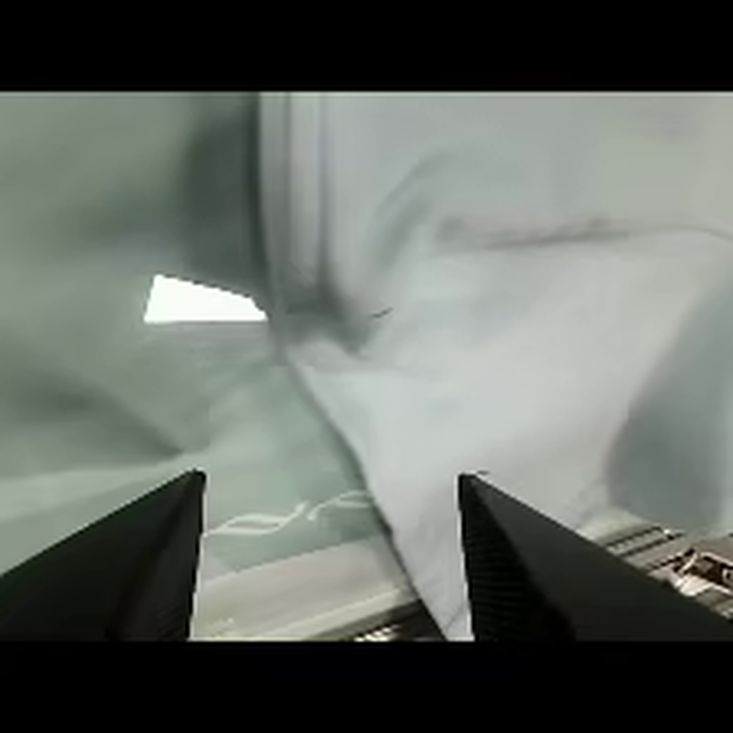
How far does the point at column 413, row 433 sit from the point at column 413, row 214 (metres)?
They're about 0.074 metres apart.
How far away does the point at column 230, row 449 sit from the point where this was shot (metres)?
About 0.186 metres.
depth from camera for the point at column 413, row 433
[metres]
Looks like 0.224 metres.
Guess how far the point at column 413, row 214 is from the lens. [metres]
It's about 0.171 metres away.
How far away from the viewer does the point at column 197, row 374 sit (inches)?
Maybe 6.5 inches.
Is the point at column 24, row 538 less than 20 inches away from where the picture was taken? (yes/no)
yes
